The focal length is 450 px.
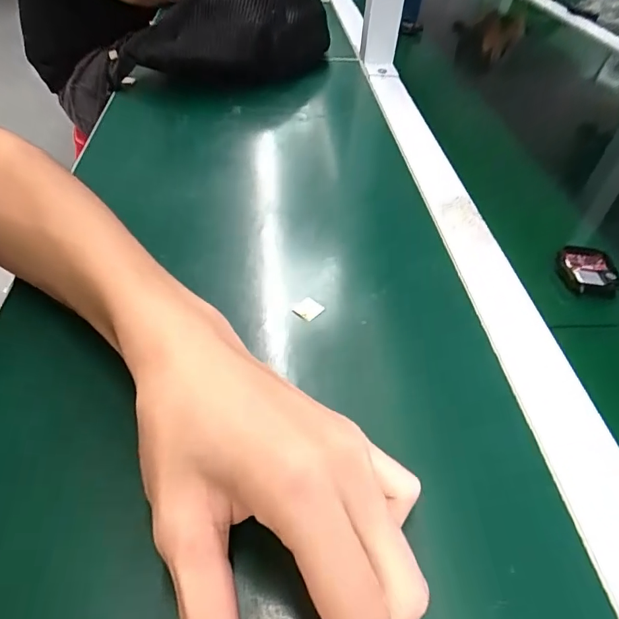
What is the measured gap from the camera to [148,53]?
522 millimetres

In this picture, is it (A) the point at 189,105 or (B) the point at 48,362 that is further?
(A) the point at 189,105

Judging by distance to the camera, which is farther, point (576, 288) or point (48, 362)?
point (576, 288)

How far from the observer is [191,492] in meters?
0.156

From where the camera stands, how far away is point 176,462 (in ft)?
0.521

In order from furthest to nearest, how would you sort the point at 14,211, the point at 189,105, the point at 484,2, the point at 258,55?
the point at 484,2
the point at 258,55
the point at 189,105
the point at 14,211

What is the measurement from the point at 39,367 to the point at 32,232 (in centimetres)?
7.9

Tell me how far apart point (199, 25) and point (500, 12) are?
4.829ft

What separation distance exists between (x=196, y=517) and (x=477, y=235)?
0.315m

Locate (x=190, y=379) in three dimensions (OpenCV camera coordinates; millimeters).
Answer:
(-48, 28, 179)

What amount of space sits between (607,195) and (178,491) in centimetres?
87.0

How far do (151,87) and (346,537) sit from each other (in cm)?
53.3

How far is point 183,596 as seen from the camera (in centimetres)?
14.7

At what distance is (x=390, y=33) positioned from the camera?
52.6cm

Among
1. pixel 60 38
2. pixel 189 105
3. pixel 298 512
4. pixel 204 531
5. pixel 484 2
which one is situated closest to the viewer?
pixel 298 512

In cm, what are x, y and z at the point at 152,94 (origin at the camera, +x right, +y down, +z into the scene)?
(-18.1, -24.9, 51.5)

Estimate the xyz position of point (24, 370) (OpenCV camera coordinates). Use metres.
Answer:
(-0.167, 0.036, 0.261)

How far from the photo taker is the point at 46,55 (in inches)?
38.52

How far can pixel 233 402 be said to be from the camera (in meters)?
0.167

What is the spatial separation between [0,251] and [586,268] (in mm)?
392

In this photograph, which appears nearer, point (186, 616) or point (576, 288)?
point (186, 616)

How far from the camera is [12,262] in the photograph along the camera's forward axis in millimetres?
272

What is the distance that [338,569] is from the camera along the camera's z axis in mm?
133
